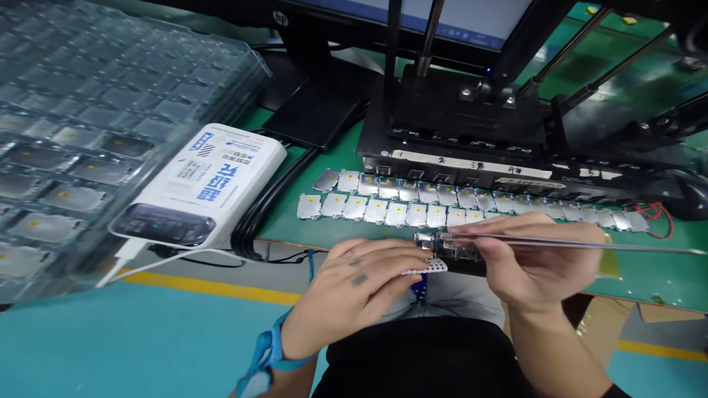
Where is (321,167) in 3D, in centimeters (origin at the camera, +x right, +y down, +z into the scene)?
(-3.4, -4.7, 23.7)

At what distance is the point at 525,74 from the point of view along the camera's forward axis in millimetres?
166

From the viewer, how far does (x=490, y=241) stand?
104 mm

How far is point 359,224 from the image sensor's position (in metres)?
0.203

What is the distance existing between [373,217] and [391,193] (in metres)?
0.041

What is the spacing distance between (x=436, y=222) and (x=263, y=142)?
0.201 meters

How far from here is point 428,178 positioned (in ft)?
0.699

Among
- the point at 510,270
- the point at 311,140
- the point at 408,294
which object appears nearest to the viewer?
the point at 510,270

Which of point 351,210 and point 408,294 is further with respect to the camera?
point 408,294

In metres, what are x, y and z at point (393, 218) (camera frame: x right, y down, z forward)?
(0.042, 0.028, 0.200)

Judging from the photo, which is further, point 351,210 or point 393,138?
point 351,210

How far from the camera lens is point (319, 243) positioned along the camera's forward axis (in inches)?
7.87

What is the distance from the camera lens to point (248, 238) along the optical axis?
0.702 ft

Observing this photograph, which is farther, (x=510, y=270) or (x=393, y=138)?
(x=393, y=138)

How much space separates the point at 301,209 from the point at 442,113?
0.181 meters

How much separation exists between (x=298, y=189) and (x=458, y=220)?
0.594 feet

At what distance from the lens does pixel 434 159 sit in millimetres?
170

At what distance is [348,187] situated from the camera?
0.724 feet

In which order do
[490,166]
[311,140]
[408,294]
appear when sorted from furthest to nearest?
1. [408,294]
2. [311,140]
3. [490,166]

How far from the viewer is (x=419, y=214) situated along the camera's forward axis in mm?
198

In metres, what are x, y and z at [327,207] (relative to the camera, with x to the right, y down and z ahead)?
(-0.026, 0.012, 0.213)

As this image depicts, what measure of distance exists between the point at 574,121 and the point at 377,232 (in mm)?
253

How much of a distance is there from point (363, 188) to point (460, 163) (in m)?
0.108
